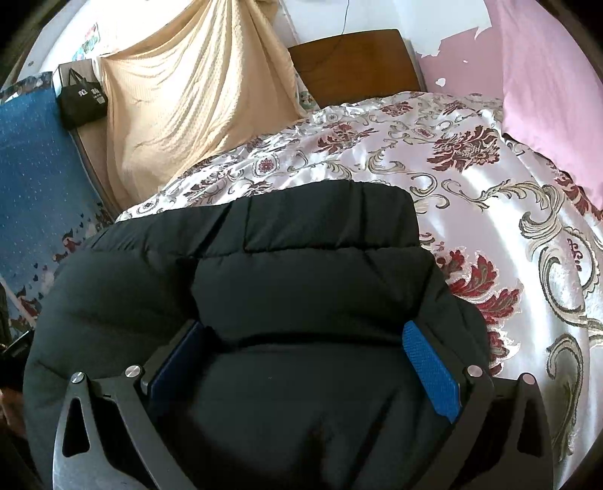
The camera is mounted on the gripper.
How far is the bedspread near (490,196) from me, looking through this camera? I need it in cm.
Around 18.4 cm.

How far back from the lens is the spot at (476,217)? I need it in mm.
Around 184 mm.

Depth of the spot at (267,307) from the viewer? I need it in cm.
Around 11.7 cm.

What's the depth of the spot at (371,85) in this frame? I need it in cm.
Around 104.7 cm.

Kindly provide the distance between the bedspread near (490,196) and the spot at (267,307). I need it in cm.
Around 24.8 cm.

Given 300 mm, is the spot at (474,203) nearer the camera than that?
Yes.

